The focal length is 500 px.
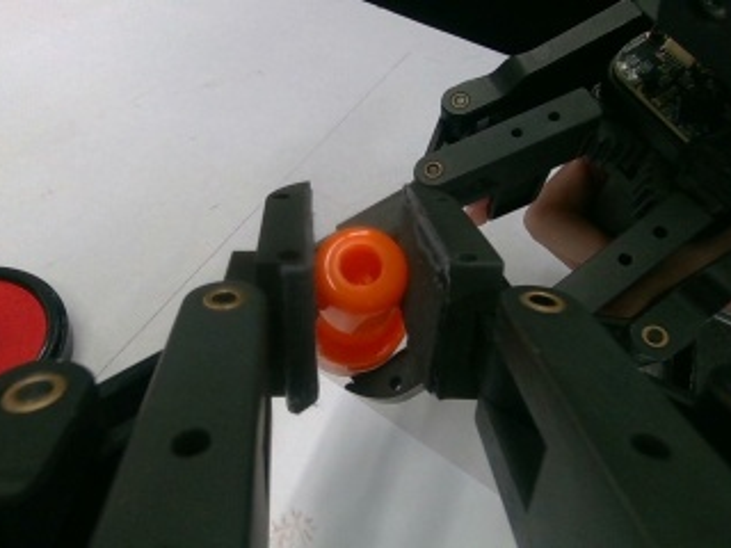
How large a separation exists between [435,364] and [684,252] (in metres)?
0.075

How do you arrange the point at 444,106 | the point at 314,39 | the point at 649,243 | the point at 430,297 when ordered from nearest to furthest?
the point at 430,297 → the point at 649,243 → the point at 444,106 → the point at 314,39

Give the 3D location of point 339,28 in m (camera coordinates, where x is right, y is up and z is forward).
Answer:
(-0.021, 0.196, 0.394)

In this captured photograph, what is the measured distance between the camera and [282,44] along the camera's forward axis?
35.9 centimetres

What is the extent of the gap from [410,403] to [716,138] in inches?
5.28

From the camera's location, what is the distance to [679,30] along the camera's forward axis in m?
0.119

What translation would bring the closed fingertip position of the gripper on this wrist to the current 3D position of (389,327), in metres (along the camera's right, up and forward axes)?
(0.010, -0.017, 0.004)

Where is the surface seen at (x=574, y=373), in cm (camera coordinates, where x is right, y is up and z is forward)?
(2.7, -1.3, 6.6)

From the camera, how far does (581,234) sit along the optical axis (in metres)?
0.169

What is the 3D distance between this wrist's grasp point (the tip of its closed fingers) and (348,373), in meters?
0.030

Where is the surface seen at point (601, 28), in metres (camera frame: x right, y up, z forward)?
(0.062, 0.065, 0.136)

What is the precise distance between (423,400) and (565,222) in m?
0.089

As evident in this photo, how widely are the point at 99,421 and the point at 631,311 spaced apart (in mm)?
114

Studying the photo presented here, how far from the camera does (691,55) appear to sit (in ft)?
0.394

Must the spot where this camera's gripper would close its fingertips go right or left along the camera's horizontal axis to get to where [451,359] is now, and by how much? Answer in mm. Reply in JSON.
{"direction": "right", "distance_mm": 20}

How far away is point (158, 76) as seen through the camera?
30.4 centimetres

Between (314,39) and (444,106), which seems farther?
(314,39)

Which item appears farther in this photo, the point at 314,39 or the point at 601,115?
the point at 314,39

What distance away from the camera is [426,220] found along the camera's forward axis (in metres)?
0.100

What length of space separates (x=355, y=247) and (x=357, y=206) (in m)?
0.170

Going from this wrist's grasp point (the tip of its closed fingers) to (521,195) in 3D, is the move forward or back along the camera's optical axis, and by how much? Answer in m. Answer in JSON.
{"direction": "forward", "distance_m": 0.048}

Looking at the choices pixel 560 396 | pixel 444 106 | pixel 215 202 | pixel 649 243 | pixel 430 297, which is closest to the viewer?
pixel 560 396

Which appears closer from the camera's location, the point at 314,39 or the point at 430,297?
the point at 430,297

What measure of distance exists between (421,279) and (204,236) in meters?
0.162

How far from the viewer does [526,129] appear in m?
0.132

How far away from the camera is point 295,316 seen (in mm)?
85

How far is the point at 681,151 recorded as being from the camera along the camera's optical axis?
121 mm
